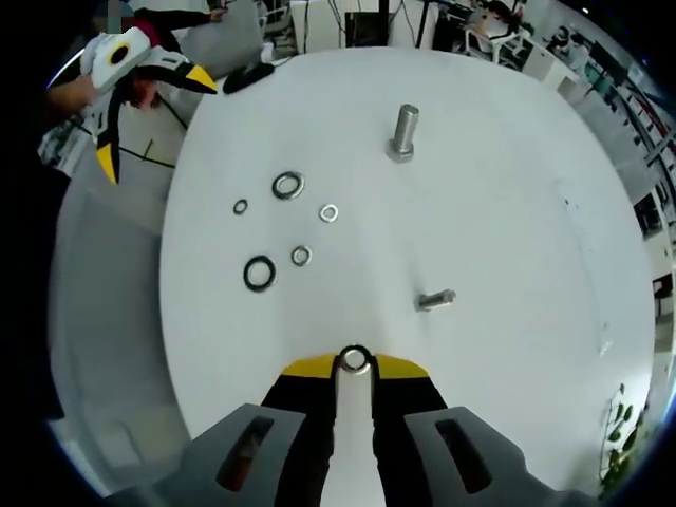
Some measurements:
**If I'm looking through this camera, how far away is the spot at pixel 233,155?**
In camera coordinates, the spot at pixel 233,155 has a depth of 24.2 centimeters.

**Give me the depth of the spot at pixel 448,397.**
The scene depth at the spot at pixel 448,397 is 15.8 centimeters.

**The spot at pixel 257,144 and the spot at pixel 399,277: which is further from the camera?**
From the camera's viewpoint, the farther of the spot at pixel 257,144 and the spot at pixel 399,277 is the spot at pixel 257,144.

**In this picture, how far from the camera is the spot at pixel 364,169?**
The spot at pixel 364,169 is at a depth of 22.6 centimeters.

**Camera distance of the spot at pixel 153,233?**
From the look of it, the spot at pixel 153,233 is 21.5 centimeters from the camera.

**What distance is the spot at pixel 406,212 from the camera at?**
Relative to the camera, the spot at pixel 406,212 sits at a depth of 20.9 centimeters.

